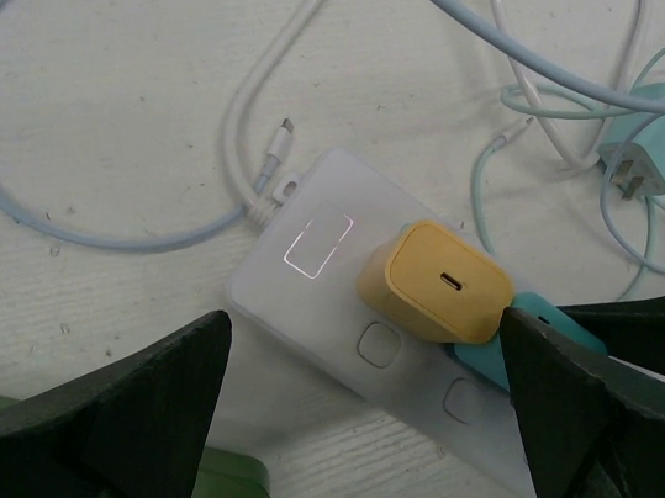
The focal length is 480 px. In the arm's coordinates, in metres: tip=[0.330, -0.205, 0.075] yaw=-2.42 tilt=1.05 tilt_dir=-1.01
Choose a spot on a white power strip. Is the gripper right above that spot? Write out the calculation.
White power strip: pixel (293, 284)
Where the gripper would land: (344, 319)
Error right in the picture ≈ -0.019 m
Error up in the picture ≈ 0.013 m
Picture right, in the arm's axes = (cos(yaw), sin(yaw)) = (cos(-2.42), sin(-2.42)) = (-0.751, -0.661)
Picture up, in the arm's axes = (-sin(yaw), cos(yaw)) = (0.661, -0.751)
Move = error right × picture right + error up × picture up = -0.019 × (-0.751, -0.661) + 0.013 × (0.661, -0.751) = (0.023, 0.003) m
New position = tip + move = (0.330, -0.205) + (0.023, 0.003) = (0.353, -0.202) m
Distance to move = √(0.023² + 0.003²) = 0.023 m
Lined up (within 0.02 m)? 0.023 ≥ 0.02, so no
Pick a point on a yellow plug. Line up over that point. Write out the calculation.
Yellow plug: pixel (427, 280)
Where the gripper would land: (344, 319)
Error right in the picture ≈ 0.019 m
Error up in the picture ≈ 0.011 m
Picture right, in the arm's axes = (cos(yaw), sin(yaw)) = (cos(-2.42), sin(-2.42)) = (-0.751, -0.661)
Picture up, in the arm's axes = (-sin(yaw), cos(yaw)) = (0.661, -0.751)
Move = error right × picture right + error up × picture up = 0.019 × (-0.751, -0.661) + 0.011 × (0.661, -0.751) = (-0.007, -0.021) m
New position = tip + move = (0.330, -0.205) + (-0.007, -0.021) = (0.323, -0.226) m
Distance to move = √((-0.007)² + (-0.021)²) = 0.022 m
Lined up before moving (within 0.02 m)? 0.022 ≥ 0.02, so no
